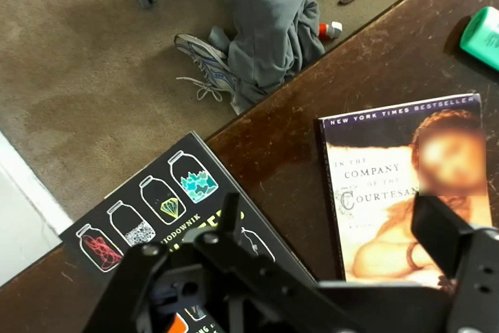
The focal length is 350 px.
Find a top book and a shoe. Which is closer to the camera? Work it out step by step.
Top book: at (404, 148), depth ~ 30.9 cm
Shoe: at (209, 57), depth ~ 99.2 cm
Depths: 30.9 < 99.2
Answer: top book
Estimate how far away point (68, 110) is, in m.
1.096
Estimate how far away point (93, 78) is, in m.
1.084
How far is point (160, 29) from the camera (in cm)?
106.3
